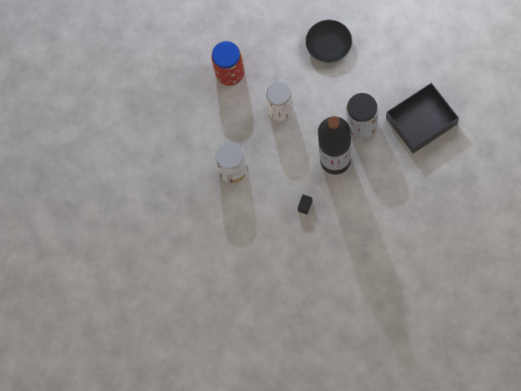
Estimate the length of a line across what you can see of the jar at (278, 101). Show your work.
Real size ≈ 7.1 cm
Edges: (267, 103), (292, 100)
Size in pixels = √((292 - 267)² + (103 - 100)²) = 25 px
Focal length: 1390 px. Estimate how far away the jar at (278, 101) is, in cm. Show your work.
Distance from the camera = focal length · real size / size in pixels = 1390 · 7.1 / 25 = 394.8 cm
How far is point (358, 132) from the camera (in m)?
3.927
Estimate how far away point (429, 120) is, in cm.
397.7
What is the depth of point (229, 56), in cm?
393.1
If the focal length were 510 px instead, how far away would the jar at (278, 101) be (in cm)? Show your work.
Distance from the camera = focal length · real size / size in pixels = 510 · 7.1 / 25 = 144.8 cm
